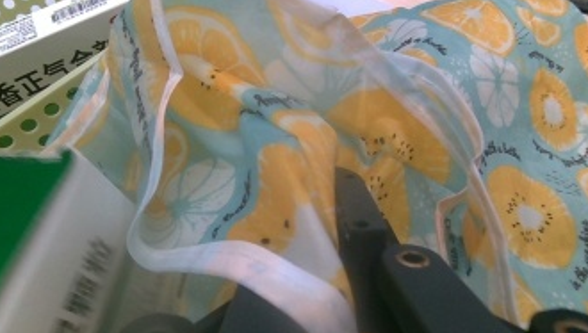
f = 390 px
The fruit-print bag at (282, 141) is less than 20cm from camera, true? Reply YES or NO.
YES
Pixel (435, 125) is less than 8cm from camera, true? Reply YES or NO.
NO
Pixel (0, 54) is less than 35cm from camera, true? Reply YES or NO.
YES
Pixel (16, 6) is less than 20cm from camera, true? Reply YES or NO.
NO
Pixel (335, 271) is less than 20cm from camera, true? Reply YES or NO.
YES
